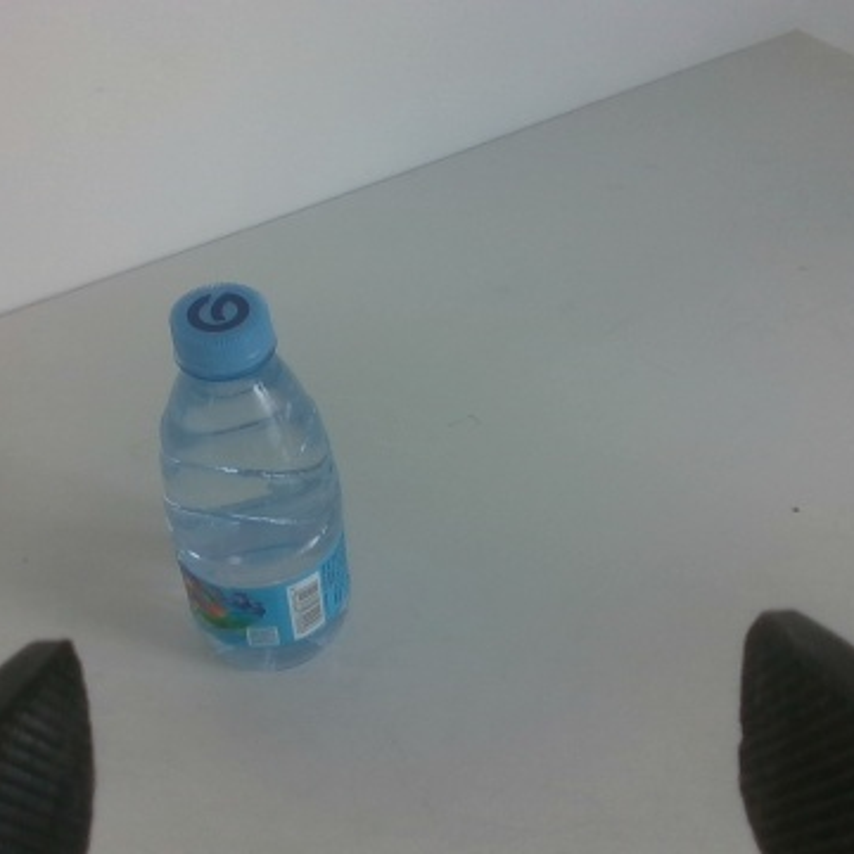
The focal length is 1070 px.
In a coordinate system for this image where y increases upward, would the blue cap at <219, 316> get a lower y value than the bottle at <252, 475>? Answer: no
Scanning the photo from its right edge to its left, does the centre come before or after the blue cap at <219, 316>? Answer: before
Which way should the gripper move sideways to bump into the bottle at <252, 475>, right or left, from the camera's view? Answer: left
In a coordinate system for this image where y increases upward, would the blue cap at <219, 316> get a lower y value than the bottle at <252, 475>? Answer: no
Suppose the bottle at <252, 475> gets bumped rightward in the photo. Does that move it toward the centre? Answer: yes
